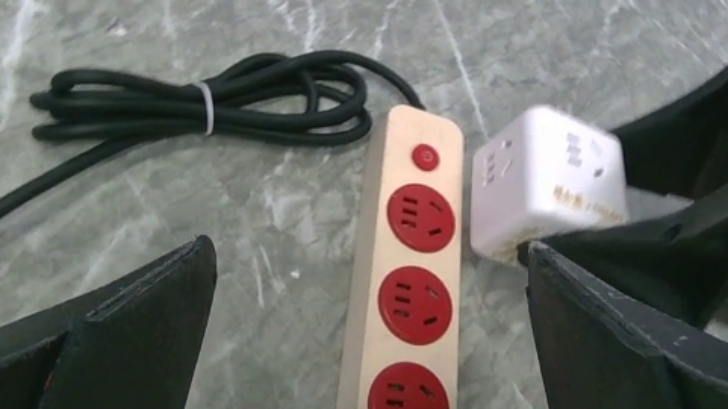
From the tips of the fingers, how far forward along the approach axis is the beige power strip? (Unit: cm) Round it. Format: JSON
Answer:
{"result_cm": 2}
How far is the white cube socket at (548, 176) from the end of the gripper fingers? (Unit: cm) Round it. Format: JSON
Answer:
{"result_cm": 14}
